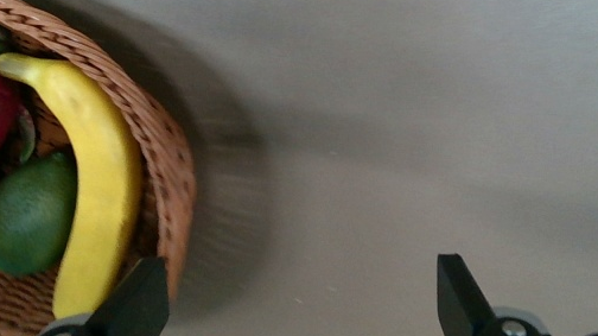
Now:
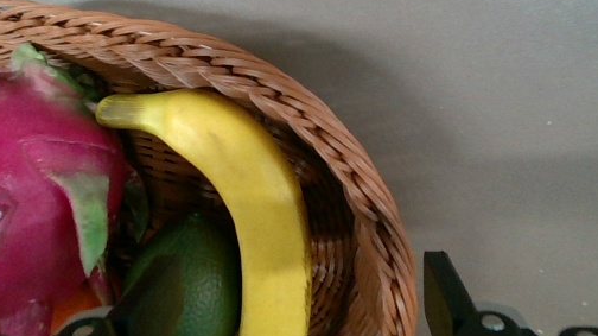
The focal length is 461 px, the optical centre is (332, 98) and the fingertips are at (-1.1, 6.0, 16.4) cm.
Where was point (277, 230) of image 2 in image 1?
[107, 178]
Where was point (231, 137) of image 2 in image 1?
[87, 105]
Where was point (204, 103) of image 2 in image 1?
[74, 76]
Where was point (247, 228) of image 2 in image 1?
[86, 172]
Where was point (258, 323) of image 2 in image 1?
[79, 241]
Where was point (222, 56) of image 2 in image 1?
[83, 49]
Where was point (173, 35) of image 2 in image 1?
[53, 25]
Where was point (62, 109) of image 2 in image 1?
out of view
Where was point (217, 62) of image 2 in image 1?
[80, 52]
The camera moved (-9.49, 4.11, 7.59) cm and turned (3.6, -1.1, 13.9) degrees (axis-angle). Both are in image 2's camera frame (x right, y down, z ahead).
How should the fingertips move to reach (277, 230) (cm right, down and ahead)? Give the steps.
In image 1: (107, 178)
Lens distortion: small
Without the rotation = (107, 178) rotated by (-3.6, 1.1, -13.9) degrees = (144, 258)
Shift in x = 144 - 277 = -133 px
Pixels from centre = 144 - 332 = -188 px
Depth = (focal length × move right - pixels from centre × move ahead) / shift = (461 × (-9.49) - (-188) × 7.59) / (-133) = (-4374.89 - (-1426.92)) / (-133) = -2947.97 / (-133) = 22.2 cm
Right of the camera = (x - centre x) × depth / focal length = (277 - 332) × 22.2 / 461 = -2.6 cm
Down from the camera = (y - centre y) × depth / focal length = (230 - 98) × 22.2 / 461 = 6.4 cm
From the fingertips = (right, down, depth) - fingertips = (-2.6, 6.4, 22.2) - (-1.1, 6.0, 16.4) = (-1.5, 0.4, 5.8) cm
Is that point where the fingertips would close? no
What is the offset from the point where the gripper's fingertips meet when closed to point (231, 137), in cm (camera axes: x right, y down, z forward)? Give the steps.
In image 1: (87, 105)
Lens distortion: small
Without the rotation = (87, 105) rotated by (-3.6, 1.1, -13.9) degrees = (109, 191)
Shift in x = 109 - 231 = -122 px
Pixels from centre = 109 - 332 = -223 px
Depth = (focal length × move right - pixels from centre × move ahead) / shift = (461 × (-9.49) - (-223) × 7.59) / (-122) = (-4374.89 - (-1692.57)) / (-122) = -2682.32 / (-122) = 22.0 cm
Right of the camera = (x - centre x) × depth / focal length = (231 - 332) × 22.0 / 461 = -4.8 cm
Down from the camera = (y - centre y) × depth / focal length = (137 - 98) × 22.0 / 461 = 1.9 cm
From the fingertips = (right, down, depth) - fingertips = (-4.8, 1.9, 22.0) - (-1.1, 6.0, 16.4) = (-3.7, -4.1, 5.6) cm
Is that point where the fingertips would close? no
